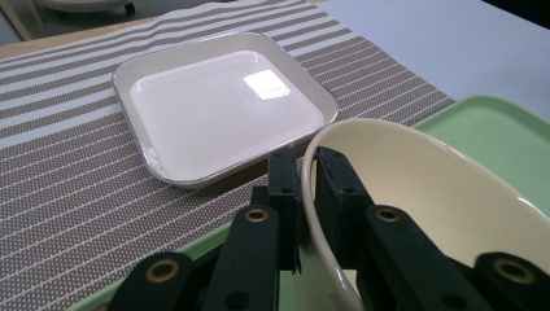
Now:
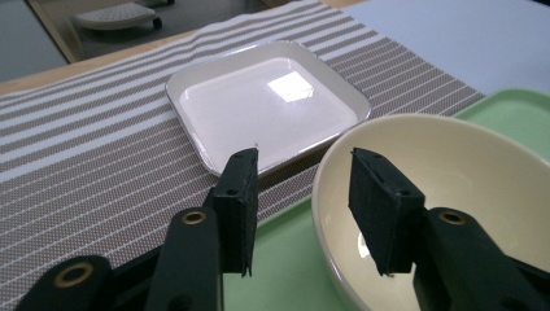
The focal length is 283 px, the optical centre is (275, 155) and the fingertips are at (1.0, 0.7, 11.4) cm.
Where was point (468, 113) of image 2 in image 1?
[438, 118]
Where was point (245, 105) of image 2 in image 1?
[205, 101]
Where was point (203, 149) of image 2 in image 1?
[149, 149]
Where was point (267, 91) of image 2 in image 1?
[231, 86]
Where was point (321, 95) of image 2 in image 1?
[288, 93]
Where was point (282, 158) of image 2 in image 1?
[240, 160]
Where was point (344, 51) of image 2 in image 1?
[316, 47]
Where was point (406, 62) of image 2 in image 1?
[379, 63]
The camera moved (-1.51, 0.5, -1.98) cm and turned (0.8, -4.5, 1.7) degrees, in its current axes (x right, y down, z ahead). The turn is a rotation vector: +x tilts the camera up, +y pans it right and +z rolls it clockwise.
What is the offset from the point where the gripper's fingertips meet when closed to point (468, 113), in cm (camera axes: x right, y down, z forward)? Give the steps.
In image 1: (438, 118)
Lens distortion: small
With the camera's turn undone = (438, 118) rotated by (-0.8, 4.5, -1.7) degrees = (468, 115)
Parallax in y = 115 - 113 = 2 px, too small to triangulate
Depth by eye ~ 24.7 cm
Right of the camera ~ 17.1 cm
Down from the camera ~ -3.7 cm
Offset = (right, down, depth) - fingertips = (17.1, -3.7, 24.7) - (1.0, 0.7, 11.4) = (16.1, -4.4, 13.3) cm
Would the fingertips close on that exact spot? no
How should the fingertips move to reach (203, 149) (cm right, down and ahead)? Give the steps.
In image 1: (149, 149)
Lens distortion: small
With the camera's turn undone = (149, 149) rotated by (-0.8, 4.5, -1.7) degrees = (175, 156)
Parallax in x = 175 - 203 = -28 px
Pixels from centre = 175 - 275 = -100 px
Depth = (focal length * move right - pixels from centre * move ahead) / parallax = (283 * (-1.51) - (-100) * (-1.98)) / (-28) = (-427.33 - 198) / (-28) = -625.33 / (-28) = 22.3 cm
Right of the camera = (x - centre x) * depth / focal length = (203 - 275) * 22.3 / 283 = -5.7 cm
Down from the camera = (y - centre y) * depth / focal length = (149 - 155) * 22.3 / 283 = -0.5 cm
Offset = (right, down, depth) - fingertips = (-5.7, -0.5, 22.3) - (1.0, 0.7, 11.4) = (-6.7, -1.2, 10.9) cm
Would the fingertips close on that exact spot? no
